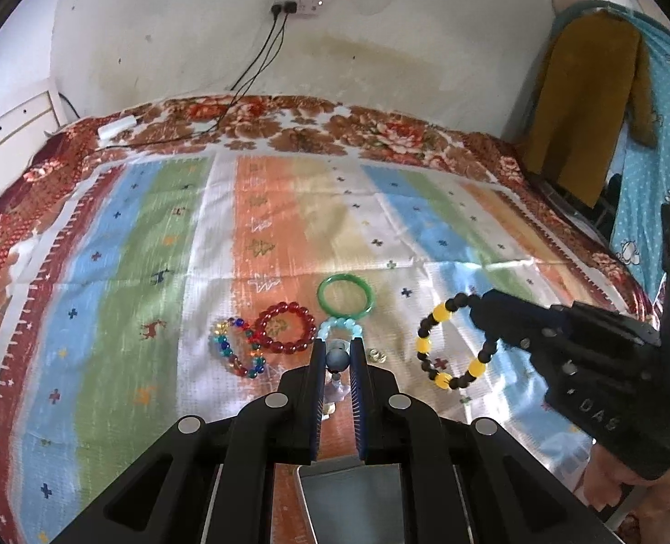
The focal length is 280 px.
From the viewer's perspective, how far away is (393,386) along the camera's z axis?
0.086 metres

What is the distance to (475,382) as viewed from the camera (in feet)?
0.943

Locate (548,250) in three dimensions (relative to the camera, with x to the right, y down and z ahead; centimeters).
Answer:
(61.2, -6.6, 63.5)

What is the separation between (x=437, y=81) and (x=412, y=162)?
46.5cm

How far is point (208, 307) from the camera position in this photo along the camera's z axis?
30.5cm

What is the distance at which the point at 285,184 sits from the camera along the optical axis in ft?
1.790

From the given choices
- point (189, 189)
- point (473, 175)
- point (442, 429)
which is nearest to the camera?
point (442, 429)

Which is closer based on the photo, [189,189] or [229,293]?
[229,293]

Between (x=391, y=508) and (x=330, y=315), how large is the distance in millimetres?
230

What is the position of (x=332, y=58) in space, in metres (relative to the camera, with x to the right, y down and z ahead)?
(-0.011, -0.756, 0.782)

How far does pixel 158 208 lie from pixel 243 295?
261mm

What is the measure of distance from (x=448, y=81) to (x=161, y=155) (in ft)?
3.545

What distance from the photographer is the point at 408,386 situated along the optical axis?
0.283 metres

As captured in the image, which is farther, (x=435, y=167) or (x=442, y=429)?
(x=435, y=167)

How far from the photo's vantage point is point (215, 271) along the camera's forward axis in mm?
348

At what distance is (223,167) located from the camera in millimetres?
555

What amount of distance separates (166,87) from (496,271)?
1.133 meters

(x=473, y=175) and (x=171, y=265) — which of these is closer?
(x=171, y=265)

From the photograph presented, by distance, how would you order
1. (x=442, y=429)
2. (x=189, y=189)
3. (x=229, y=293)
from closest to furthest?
(x=442, y=429) → (x=229, y=293) → (x=189, y=189)

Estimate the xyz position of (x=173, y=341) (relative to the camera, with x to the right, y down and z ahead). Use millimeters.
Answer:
(-174, 73, 260)

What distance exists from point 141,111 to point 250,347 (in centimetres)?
95.1

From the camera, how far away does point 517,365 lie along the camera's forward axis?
324mm

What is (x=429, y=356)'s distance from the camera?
0.317 meters
